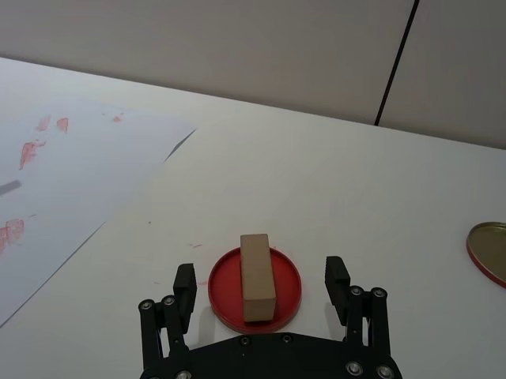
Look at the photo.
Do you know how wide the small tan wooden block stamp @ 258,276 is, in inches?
0.7 in.
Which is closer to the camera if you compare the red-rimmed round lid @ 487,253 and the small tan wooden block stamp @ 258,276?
The small tan wooden block stamp.
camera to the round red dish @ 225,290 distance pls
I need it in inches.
8.5 in.
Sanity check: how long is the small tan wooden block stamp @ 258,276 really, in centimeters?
5.6 cm.
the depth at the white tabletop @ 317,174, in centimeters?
31.4 cm.
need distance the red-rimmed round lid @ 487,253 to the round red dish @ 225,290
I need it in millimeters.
202 mm.
